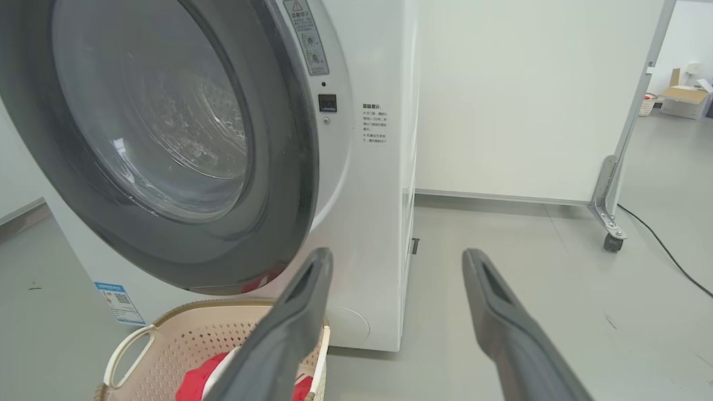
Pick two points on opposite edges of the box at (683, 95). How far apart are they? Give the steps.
Physical size ≈ 30.2 cm
Endpoints: (666, 89), (709, 106)
Size in pixels = √((709 - 666)² + (106 - 89)²) = 46 px
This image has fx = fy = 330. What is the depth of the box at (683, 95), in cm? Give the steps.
Depth = focal length · physical size / size in pixels = 330 · 30.2 / 46 = 216.7 cm
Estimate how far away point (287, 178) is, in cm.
30.5
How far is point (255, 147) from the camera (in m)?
0.32
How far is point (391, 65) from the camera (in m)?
0.33
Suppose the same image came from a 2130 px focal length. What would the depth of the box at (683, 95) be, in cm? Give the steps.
Depth = focal length · physical size / size in pixels = 2130 · 30.2 / 46 = 1398.4 cm
